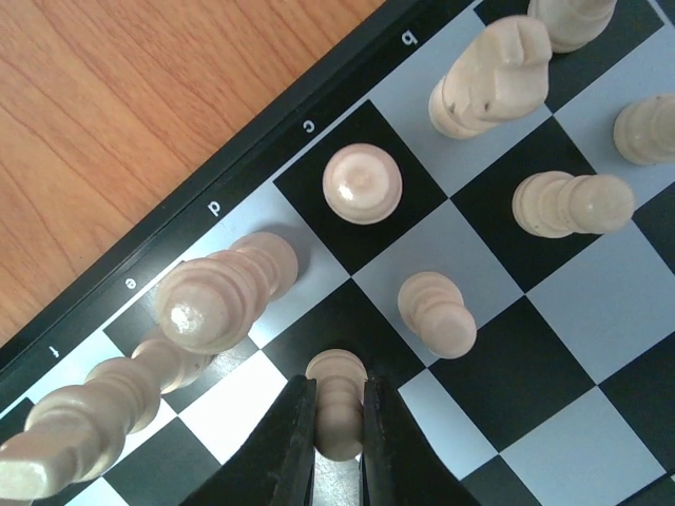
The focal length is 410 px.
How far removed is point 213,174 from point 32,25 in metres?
0.075

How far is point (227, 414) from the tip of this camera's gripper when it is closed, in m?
0.039

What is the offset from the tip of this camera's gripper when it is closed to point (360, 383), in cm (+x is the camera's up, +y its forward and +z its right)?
(0.2, 0.4, 0.4)

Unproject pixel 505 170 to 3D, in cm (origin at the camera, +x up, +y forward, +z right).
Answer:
(2.0, 10.1, 4.1)

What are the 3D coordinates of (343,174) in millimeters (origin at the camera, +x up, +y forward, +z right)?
(12, 63, 1)

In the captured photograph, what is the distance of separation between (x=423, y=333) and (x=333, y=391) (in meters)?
0.024

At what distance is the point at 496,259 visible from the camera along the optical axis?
0.342ft

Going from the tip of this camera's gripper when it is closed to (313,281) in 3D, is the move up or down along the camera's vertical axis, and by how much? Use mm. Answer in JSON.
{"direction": "up", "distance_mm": 26}

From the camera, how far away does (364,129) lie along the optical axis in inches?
4.00

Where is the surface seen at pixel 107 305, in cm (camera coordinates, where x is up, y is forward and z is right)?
(-1.4, 11.2, -6.3)

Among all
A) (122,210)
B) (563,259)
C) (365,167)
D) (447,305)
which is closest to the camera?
(365,167)

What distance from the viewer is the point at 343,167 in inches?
2.47

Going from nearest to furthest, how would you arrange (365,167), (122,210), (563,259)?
1. (365,167)
2. (563,259)
3. (122,210)

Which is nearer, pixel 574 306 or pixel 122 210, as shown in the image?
pixel 574 306

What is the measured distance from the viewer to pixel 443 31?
98 millimetres

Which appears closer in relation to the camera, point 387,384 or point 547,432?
point 387,384

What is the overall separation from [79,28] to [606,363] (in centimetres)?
17.3

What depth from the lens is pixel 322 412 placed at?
0.085 meters

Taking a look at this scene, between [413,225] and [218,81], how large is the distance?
0.070 metres

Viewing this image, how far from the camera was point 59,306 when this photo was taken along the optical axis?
0.373 ft

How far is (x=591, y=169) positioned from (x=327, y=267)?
6.9 cm

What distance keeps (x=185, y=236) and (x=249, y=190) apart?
21mm

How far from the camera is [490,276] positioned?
0.344 feet

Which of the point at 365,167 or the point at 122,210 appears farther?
the point at 122,210

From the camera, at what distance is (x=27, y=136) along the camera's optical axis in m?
0.124

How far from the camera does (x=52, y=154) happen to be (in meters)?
0.124

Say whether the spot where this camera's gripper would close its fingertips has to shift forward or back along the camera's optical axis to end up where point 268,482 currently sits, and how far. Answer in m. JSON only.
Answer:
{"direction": "back", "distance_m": 0.042}
